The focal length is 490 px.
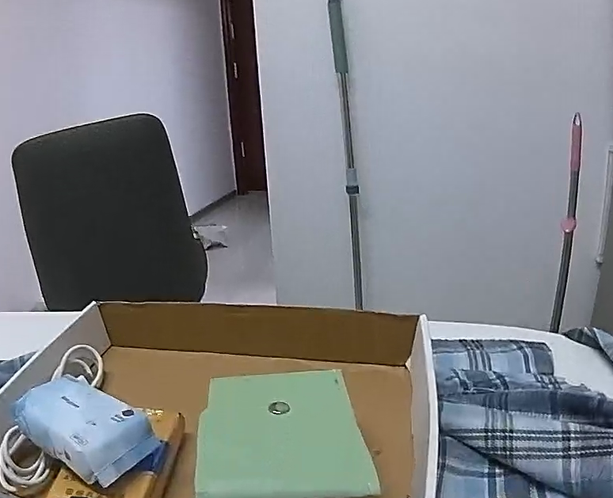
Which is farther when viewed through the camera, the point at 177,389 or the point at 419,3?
the point at 419,3

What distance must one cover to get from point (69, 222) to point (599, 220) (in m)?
1.324

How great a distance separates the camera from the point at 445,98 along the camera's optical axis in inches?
46.91

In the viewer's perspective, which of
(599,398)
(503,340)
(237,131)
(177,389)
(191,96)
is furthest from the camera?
(237,131)

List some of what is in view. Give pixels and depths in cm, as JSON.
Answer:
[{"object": "dark chair", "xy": [107, 210], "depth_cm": 100.8}, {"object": "open cardboard box", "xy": [424, 440], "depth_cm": 20.9}, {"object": "yellow packet", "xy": [131, 496], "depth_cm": 19.3}, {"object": "blue wipes pack", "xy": [83, 432], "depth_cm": 19.8}]

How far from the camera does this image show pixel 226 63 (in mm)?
3921

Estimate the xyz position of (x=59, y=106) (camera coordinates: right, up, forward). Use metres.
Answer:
(-1.204, 0.784, 2.171)

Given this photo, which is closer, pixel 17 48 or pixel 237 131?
pixel 17 48

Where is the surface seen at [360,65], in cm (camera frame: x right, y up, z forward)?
(14.2, 49.3, 122.4)

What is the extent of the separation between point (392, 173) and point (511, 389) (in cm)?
105.7

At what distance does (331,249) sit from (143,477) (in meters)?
1.220

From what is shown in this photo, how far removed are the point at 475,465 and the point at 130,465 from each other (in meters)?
0.181

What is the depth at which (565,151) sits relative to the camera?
3.739ft

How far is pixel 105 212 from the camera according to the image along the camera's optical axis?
1.009 meters

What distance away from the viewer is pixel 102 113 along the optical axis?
251.5cm

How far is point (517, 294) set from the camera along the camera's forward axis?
1.294 m

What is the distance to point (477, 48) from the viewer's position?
3.694ft

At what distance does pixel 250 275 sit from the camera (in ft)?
8.406
